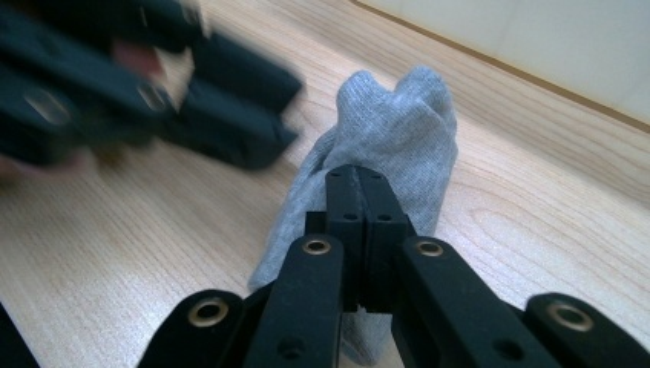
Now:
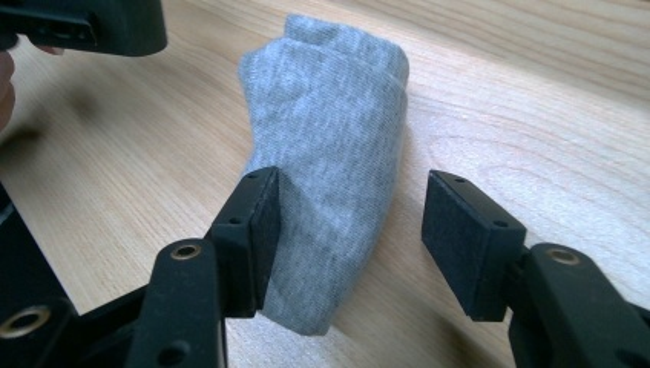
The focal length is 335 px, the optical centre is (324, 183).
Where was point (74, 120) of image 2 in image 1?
hidden
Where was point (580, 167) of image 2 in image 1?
[544, 216]
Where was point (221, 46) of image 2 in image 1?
hidden
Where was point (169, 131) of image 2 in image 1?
hidden
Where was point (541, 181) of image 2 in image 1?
[516, 224]
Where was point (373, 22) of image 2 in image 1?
[376, 76]
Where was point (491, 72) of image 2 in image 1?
[474, 134]
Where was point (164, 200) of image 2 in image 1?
[154, 204]
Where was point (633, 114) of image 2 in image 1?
[576, 181]
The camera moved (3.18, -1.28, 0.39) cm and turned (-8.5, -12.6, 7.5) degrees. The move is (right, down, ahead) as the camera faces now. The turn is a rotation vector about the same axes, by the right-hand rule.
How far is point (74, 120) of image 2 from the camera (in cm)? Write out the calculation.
Match in image 1: hidden, so can't triangulate
Estimated depth ≈ 18.8 cm
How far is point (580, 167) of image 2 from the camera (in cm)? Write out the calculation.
Match in image 1: (544, 216)
Lens distortion: small
With the camera's turn undone = (544, 216) rotated by (8.5, 12.6, -7.5) degrees = (670, 127)
Disparity in x = 670 − 580 = 90 px
Pixels from centre = 670 − 324 = 346 px
Depth = (focal length × move right − pixels from centre × move ahead) ÷ disparity = (335 × 3.18 − 346 × 0.39) ÷ 90 = (1065.3 − 134.94) ÷ 90 = 930.36 ÷ 90 = 10.3 cm
